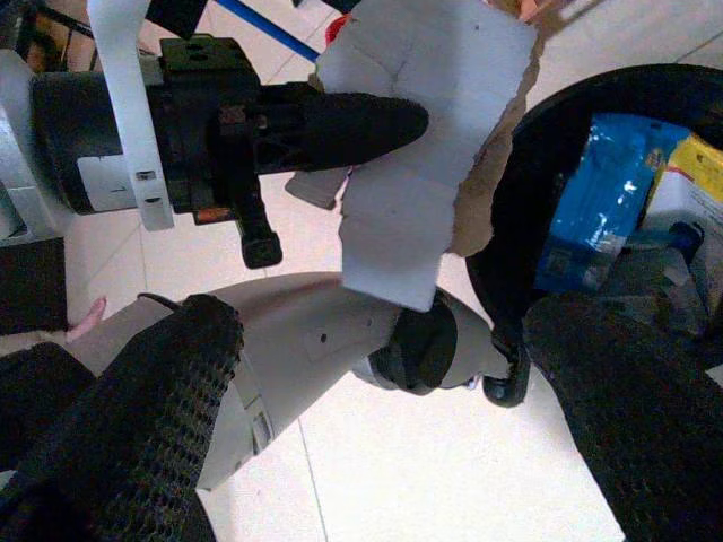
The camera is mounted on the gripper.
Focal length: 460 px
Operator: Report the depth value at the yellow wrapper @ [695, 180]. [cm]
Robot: About 43.6 centimeters.
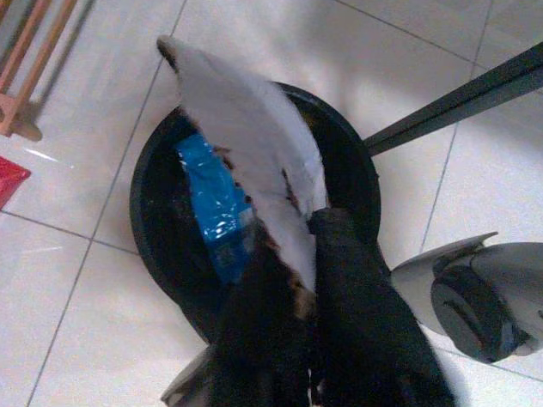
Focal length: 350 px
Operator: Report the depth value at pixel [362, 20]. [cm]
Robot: About 60.9 centimeters.
